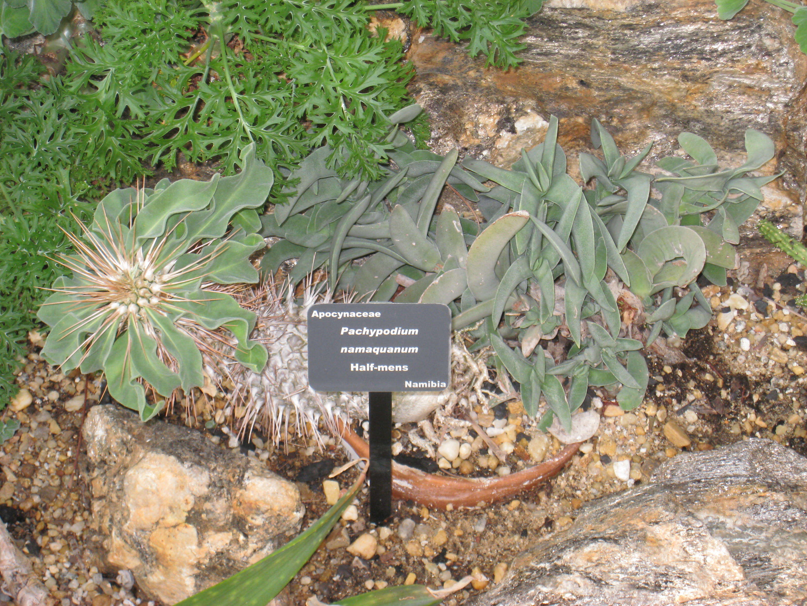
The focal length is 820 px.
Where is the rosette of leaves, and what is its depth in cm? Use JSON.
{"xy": [159, 285], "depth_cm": 54.7}
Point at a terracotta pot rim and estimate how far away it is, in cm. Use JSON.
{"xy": [461, 486], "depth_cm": 66.1}
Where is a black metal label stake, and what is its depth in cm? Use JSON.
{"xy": [379, 367], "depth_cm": 57.0}
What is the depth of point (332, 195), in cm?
68.3
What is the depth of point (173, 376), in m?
0.561
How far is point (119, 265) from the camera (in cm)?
54.6
